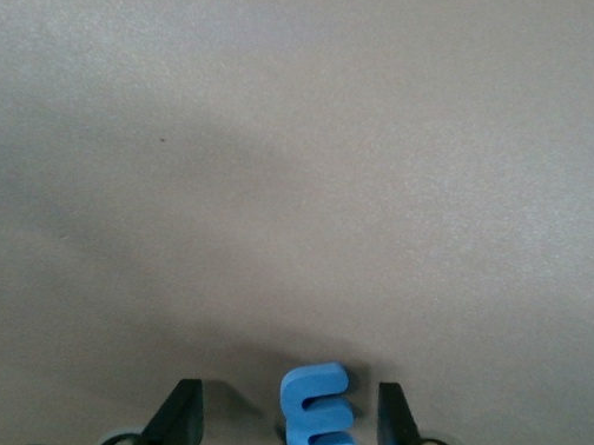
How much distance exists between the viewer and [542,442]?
16.3 cm

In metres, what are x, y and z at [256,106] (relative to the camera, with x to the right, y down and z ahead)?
(-0.013, -0.038, 0.153)

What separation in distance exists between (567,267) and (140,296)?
0.493ft

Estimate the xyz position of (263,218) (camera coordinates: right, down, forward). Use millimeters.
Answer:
(-11, -1, 156)

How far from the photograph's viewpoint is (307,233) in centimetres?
15.6

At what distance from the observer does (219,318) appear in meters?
0.158

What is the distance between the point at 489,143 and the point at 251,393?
4.74 inches

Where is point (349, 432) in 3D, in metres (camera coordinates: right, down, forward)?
(0.019, 0.077, 0.162)

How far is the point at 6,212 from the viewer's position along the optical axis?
0.154 m

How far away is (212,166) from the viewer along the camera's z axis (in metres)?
0.154

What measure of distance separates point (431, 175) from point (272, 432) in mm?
107

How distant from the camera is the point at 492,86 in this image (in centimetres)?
15.3

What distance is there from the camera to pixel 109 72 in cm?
15.1

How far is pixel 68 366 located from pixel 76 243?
43mm

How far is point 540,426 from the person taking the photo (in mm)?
162

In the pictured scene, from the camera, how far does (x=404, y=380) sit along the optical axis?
0.160m

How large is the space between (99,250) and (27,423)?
67 millimetres
